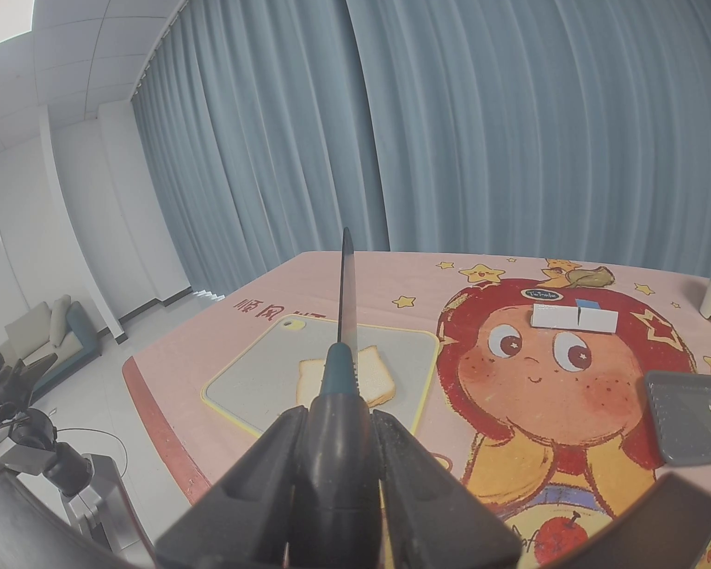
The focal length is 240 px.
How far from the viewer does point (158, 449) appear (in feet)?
0.585

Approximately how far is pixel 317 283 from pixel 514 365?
1.279ft

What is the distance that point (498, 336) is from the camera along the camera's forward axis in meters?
0.269

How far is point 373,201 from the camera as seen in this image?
3.496 ft

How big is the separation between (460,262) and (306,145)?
1.023 m

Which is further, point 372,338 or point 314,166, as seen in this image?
point 314,166

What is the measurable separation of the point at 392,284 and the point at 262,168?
1.304m

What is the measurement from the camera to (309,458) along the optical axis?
59 mm

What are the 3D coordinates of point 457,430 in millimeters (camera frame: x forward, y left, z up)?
(177, -89, -124)

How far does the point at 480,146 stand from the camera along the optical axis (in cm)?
75.1

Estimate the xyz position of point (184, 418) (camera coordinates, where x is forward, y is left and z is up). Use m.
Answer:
(0.218, 0.198, -0.157)

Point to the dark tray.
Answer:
[695,414]

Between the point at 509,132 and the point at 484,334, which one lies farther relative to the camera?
the point at 509,132

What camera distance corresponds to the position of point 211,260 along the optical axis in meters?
2.194

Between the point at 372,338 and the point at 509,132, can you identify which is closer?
the point at 372,338

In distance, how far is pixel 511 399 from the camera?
19.0 centimetres

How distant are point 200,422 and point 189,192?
7.596 feet

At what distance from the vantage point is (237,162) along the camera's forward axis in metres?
1.402
